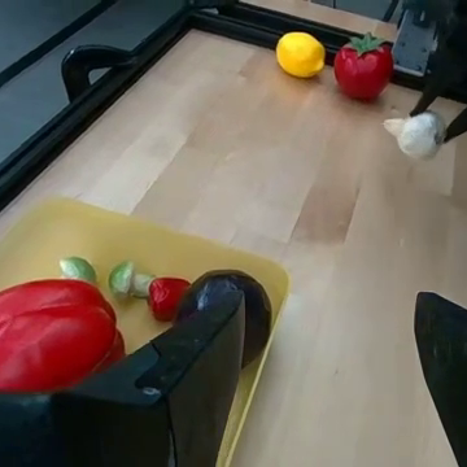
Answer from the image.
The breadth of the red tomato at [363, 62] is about seven centimetres.
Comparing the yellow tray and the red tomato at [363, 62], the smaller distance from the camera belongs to the yellow tray.
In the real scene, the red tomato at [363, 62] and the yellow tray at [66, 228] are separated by thirty-six centimetres, point to point.
